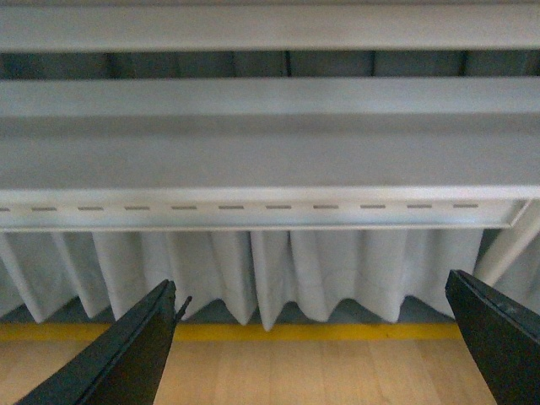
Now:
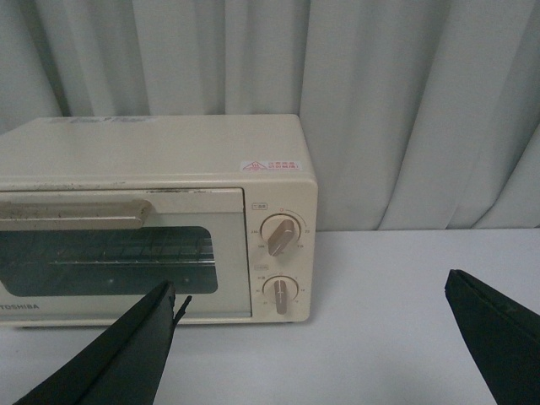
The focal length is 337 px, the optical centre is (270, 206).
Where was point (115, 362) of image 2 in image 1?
on the gripper
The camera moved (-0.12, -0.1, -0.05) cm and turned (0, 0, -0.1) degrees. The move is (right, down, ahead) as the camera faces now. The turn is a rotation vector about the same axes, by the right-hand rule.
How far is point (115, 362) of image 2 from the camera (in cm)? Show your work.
In image 1: it moves with the camera, so can't triangulate
Estimated depth: about 6.8 cm
